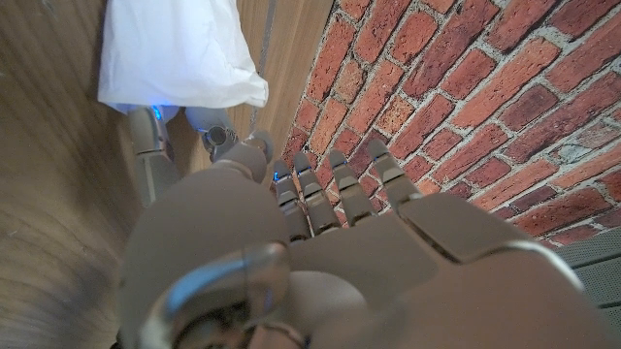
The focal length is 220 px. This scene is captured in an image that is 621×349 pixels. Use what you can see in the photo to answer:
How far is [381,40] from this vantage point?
18.13 inches

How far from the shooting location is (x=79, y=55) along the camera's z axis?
11.5 centimetres

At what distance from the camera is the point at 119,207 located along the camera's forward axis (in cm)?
19.5

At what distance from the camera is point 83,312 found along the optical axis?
22.4 cm

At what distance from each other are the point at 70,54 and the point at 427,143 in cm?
62.3

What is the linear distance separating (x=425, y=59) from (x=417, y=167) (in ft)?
0.86

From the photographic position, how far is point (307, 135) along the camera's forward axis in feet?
2.25

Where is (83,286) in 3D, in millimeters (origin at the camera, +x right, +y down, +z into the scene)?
(-210, 93, 204)

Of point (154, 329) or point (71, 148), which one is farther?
point (71, 148)

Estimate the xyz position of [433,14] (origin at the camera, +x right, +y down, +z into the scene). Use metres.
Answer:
(0.240, -0.288, 0.407)

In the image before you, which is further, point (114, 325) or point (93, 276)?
point (114, 325)

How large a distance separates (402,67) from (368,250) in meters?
0.52

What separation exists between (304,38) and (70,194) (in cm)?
39.4

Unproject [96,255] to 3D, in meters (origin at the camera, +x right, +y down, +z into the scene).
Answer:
(-0.193, 0.064, 0.199)

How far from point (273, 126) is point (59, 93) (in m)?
0.40

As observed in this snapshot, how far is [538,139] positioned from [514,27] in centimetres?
22.9

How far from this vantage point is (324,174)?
2.477 feet

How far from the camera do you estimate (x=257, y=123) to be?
40.1 centimetres

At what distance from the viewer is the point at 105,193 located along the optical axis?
173mm

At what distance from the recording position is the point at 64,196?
0.476 feet

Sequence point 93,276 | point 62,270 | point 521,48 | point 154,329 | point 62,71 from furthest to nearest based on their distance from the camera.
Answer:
point 521,48
point 93,276
point 62,270
point 62,71
point 154,329

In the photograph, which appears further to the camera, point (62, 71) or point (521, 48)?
point (521, 48)

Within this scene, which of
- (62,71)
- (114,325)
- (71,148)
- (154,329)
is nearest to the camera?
(154,329)
